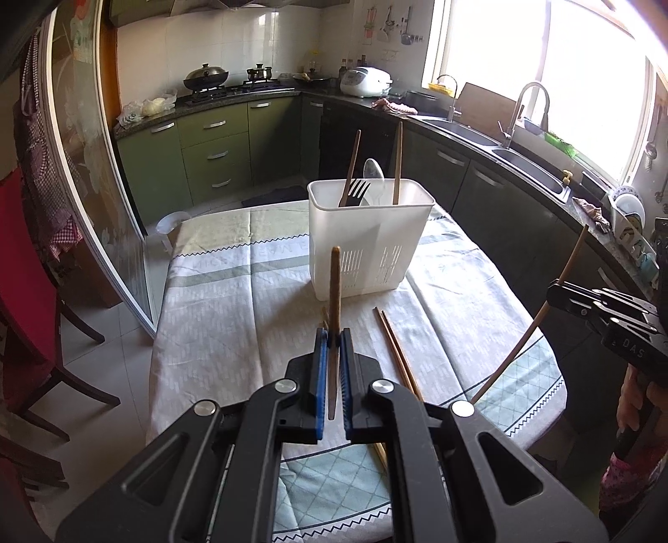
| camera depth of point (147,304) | 1.02 meters. |
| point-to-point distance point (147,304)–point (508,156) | 1.91 meters. |
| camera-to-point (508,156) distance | 0.94 meters. |
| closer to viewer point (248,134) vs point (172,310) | Point (172,310). |
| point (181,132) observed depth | 1.19 meters. |
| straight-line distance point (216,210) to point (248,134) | 0.58 meters. |
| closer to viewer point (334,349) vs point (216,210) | Point (334,349). |
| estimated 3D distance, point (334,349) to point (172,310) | 0.31 meters. |
